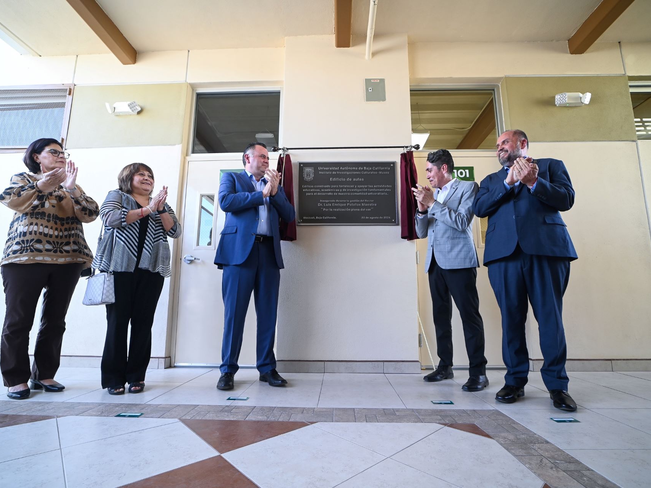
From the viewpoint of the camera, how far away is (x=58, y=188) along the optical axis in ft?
7.08

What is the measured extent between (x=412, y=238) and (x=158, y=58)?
314cm

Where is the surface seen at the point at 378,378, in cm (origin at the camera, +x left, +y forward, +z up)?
(-39, 268, -100)

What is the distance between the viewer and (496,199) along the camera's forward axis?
2.06m

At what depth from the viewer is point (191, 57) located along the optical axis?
11.9 ft

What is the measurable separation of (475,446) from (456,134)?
9.94 feet

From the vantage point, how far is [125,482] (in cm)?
100

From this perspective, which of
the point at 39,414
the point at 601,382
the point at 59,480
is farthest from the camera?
the point at 601,382

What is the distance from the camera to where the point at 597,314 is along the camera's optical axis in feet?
10.4

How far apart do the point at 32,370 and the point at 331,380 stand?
197 cm

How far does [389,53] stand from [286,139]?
131 cm

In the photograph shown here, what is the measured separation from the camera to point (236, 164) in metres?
3.47

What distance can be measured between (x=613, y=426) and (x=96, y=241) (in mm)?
3837

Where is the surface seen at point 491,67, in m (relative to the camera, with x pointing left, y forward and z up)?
(-1.63, 3.57, 1.74)

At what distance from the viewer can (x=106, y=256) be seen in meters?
2.09

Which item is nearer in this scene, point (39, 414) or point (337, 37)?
point (39, 414)

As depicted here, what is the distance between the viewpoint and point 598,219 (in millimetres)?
3306

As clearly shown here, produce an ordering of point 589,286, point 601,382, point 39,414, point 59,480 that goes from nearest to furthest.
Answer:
point 59,480 → point 39,414 → point 601,382 → point 589,286

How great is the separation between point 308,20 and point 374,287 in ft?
8.18

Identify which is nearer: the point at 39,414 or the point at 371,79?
the point at 39,414

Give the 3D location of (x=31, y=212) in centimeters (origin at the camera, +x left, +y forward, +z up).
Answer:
(174, 207, 19)

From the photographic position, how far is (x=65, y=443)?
1.27 meters

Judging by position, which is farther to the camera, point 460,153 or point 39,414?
point 460,153
